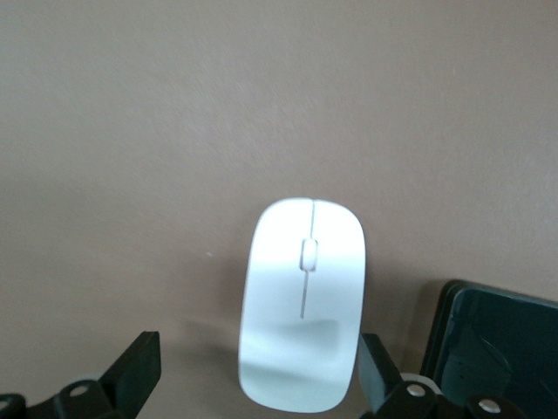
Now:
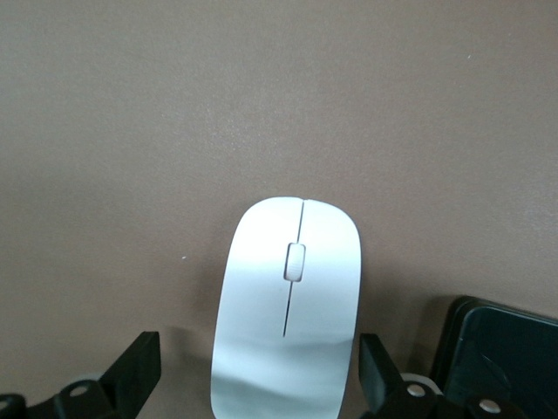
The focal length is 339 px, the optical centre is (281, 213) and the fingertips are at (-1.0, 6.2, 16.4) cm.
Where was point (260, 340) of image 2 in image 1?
[280, 325]
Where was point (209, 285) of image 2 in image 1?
[232, 278]
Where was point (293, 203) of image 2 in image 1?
[305, 204]
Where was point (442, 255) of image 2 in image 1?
[434, 245]
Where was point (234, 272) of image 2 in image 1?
[258, 265]
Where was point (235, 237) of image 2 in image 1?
[256, 235]
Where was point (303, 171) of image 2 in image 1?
[312, 175]
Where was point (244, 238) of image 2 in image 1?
[264, 236]
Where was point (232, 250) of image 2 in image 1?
[254, 246]
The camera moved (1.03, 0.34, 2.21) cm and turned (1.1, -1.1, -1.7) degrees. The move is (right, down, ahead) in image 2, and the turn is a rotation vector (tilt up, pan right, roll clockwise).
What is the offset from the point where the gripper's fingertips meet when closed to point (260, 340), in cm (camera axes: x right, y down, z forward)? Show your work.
Same point in image 1: (280, 325)
Lens distortion: small
Corrected for the turn = (280, 325) rotated by (-1.1, 1.1, 1.7) degrees = (283, 332)
Shift in x = 283 - 260 = 23 px
Pixels from centre = 283 - 281 = 2 px
Depth = (focal length × move right - pixels from centre × move ahead) / shift = (339 × 1.03 - 2 × 2.21) / 23 = (349.17 - 4.42) / 23 = 344.75 / 23 = 15.0 cm
Right of the camera = (x - centre x) × depth / focal length = (260 - 281) × 15.0 / 339 = -0.9 cm
Down from the camera = (y - centre y) × depth / focal length = (340 - 213) × 15.0 / 339 = 5.6 cm
From the fingertips = (right, down, depth) - fingertips = (-0.9, 5.6, 15.0) - (-1.0, 6.2, 16.4) = (0.1, -0.6, -1.4) cm
If I closed now, would that point be between the fingertips? yes
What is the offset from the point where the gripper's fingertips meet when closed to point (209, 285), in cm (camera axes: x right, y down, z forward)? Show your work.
Same point in image 1: (232, 278)
Lens distortion: small
Corrected for the turn = (232, 278) rotated by (-1.1, 1.1, 1.7) degrees = (236, 283)
Shift in x = 236 - 209 = 27 px
Pixels from centre = 236 - 281 = -45 px
Depth = (focal length × move right - pixels from centre × move ahead) / shift = (339 × 1.03 - (-45) × 2.21) / 27 = (349.17 - (-99.45)) / 27 = 448.62 / 27 = 16.6 cm
Right of the camera = (x - centre x) × depth / focal length = (209 - 281) × 16.6 / 339 = -3.5 cm
Down from the camera = (y - centre y) × depth / focal length = (285 - 213) × 16.6 / 339 = 3.5 cm
From the fingertips = (right, down, depth) - fingertips = (-3.5, 3.5, 16.6) - (-1.0, 6.2, 16.4) = (-2.5, -2.7, 0.2) cm
If I closed now, would that point be between the fingertips? no
